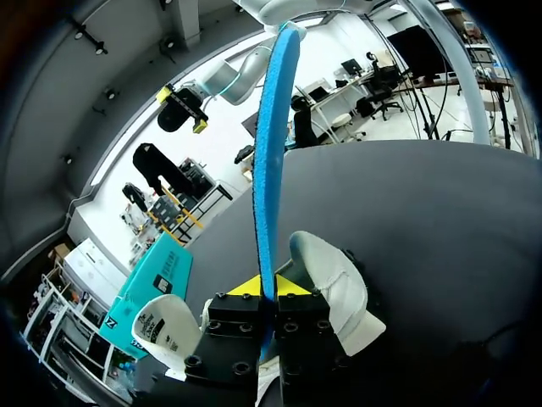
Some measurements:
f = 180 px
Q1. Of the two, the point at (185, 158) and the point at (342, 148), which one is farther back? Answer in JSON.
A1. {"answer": "point at (185, 158)"}

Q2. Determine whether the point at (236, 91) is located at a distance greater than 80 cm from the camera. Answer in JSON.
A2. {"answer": false}

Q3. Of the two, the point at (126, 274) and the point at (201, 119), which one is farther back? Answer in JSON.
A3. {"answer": "point at (126, 274)"}

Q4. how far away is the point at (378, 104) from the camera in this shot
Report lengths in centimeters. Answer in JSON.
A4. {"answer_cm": 248.5}

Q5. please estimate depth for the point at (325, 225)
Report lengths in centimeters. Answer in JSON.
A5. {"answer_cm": 29.5}

